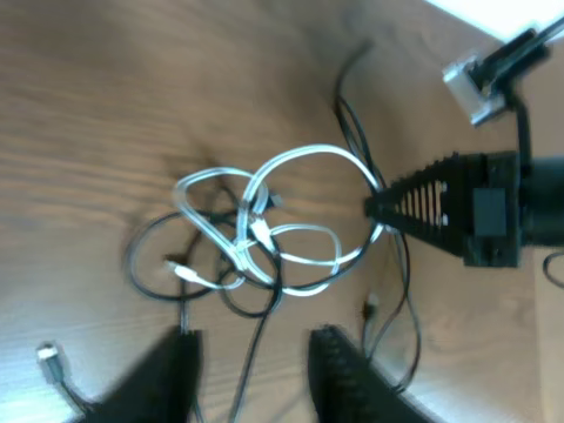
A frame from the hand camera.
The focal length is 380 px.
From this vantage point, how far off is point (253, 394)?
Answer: Point (253, 394) sits 390 mm from the camera.
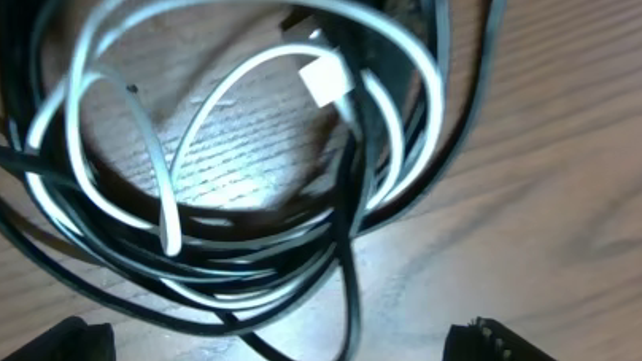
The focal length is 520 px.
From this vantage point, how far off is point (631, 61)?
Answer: Point (631, 61) sits 200 mm from the camera.
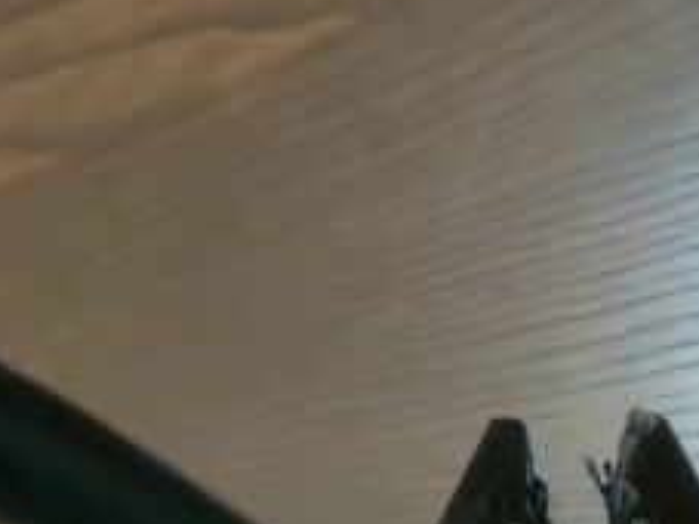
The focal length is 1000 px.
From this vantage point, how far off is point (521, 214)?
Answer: Point (521, 214) sits 209 mm from the camera.
